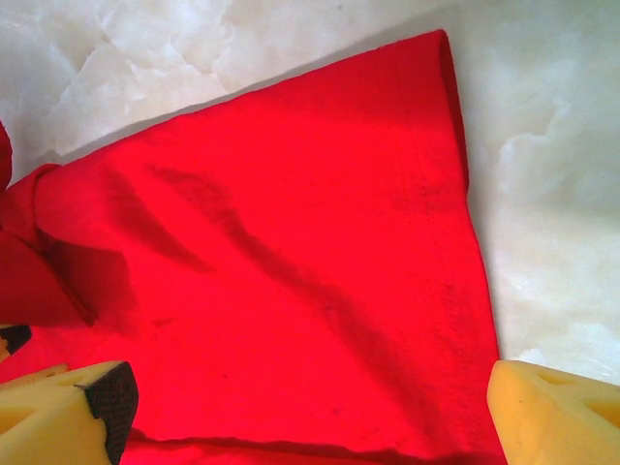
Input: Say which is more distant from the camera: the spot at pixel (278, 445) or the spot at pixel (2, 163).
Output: the spot at pixel (2, 163)
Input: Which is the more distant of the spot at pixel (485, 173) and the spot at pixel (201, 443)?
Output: the spot at pixel (201, 443)
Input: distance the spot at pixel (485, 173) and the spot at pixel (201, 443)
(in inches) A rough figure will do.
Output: 8 inches
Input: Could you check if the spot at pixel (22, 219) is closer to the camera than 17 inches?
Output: yes
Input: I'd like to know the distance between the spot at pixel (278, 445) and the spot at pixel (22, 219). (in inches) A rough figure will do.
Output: 8 inches
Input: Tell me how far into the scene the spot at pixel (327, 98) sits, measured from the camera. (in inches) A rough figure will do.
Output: 6 inches
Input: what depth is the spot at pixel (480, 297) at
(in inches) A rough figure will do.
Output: 5 inches
